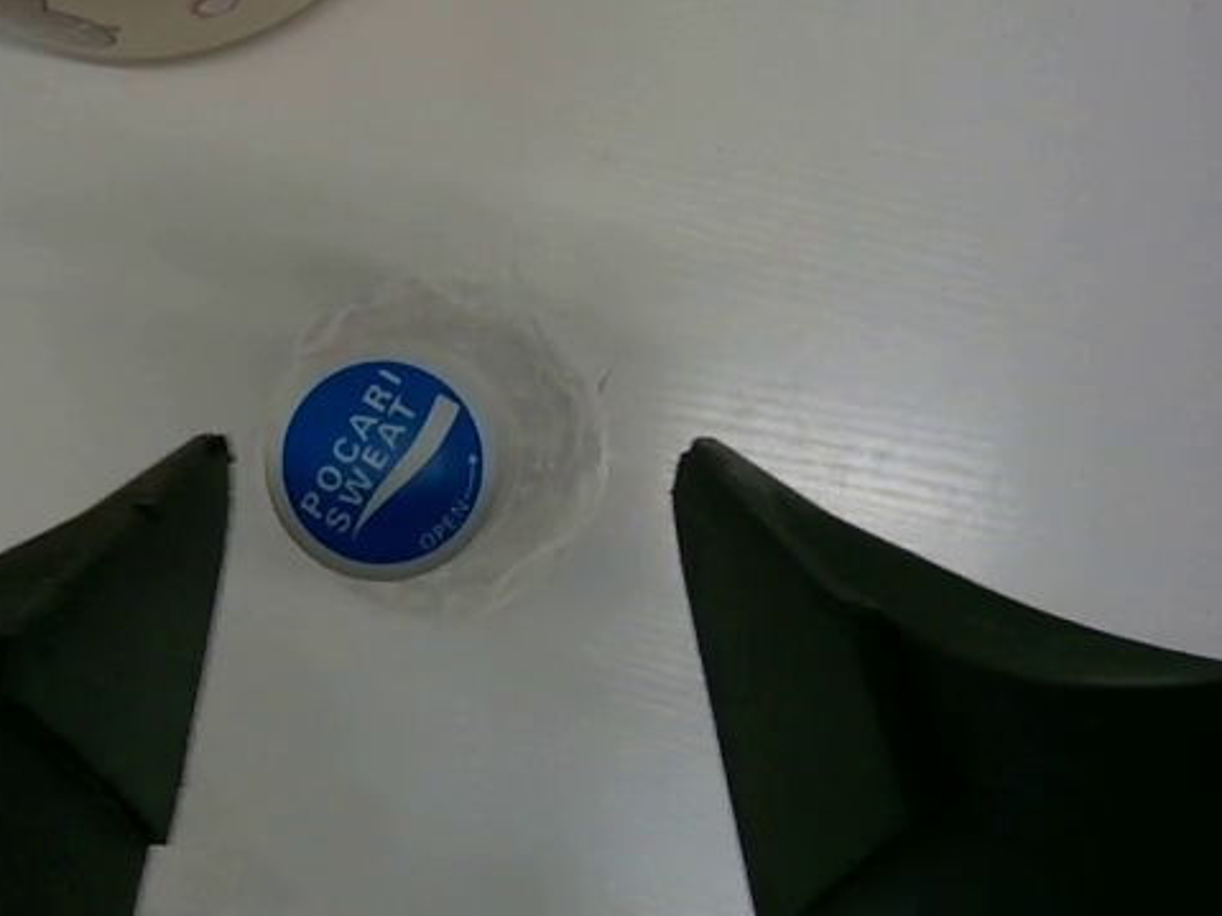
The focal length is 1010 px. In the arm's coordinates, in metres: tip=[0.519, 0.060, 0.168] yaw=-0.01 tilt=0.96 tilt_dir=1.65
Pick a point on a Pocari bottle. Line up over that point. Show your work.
Pocari bottle: at (381, 468)
Where the gripper would land: (451, 461)
Gap right in the picture ≈ -0.004 m
Gap up in the picture ≈ 0.000 m
Picture right, in the arm's axes = (cos(yaw), sin(yaw)) = (cos(-0.01), sin(-0.01)) = (1.000, -0.010)
Picture up, in the arm's axes = (-sin(yaw), cos(yaw)) = (0.010, 1.000)
Move = gap right · picture right + gap up · picture up = -0.004 · (1.000, -0.010) + 0.000 · (0.010, 1.000) = (-0.004, 0.000) m
Target = tip + move = (0.519, 0.060) + (-0.004, 0.000) = (0.515, 0.060) m
Distance to move = √((-0.004)² + 0.000²) = 0.004 m
Lined up to begin with (within 0.02 m)? 0.004 < 0.02, so yes
